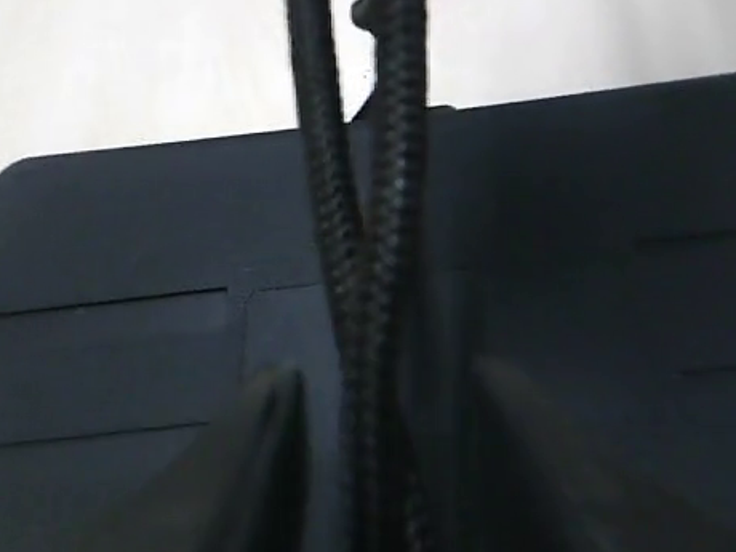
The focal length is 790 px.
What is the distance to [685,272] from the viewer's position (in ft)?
0.632

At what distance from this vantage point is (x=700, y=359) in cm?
18.0

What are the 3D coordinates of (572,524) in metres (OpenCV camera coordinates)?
(0.018, 0.022, 0.072)

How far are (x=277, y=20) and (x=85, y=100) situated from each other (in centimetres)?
9.9

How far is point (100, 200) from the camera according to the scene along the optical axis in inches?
9.36

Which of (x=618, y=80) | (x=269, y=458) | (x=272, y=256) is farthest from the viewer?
(x=618, y=80)

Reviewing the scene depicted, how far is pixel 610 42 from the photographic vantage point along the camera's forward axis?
335 millimetres

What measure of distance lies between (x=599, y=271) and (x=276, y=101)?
196mm

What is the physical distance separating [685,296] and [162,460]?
0.426 feet

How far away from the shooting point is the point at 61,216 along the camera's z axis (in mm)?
236

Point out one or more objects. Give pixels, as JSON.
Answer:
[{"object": "cord", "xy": [365, 293]}]

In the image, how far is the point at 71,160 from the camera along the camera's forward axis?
0.818 feet

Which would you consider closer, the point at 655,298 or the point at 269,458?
the point at 269,458

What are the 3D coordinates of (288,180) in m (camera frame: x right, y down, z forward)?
(-0.023, -0.028, 0.231)

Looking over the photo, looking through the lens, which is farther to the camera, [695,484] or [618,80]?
[618,80]

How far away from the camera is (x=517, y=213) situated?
0.211 meters

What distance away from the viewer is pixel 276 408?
0.342 feet

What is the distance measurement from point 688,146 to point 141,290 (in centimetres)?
15.3
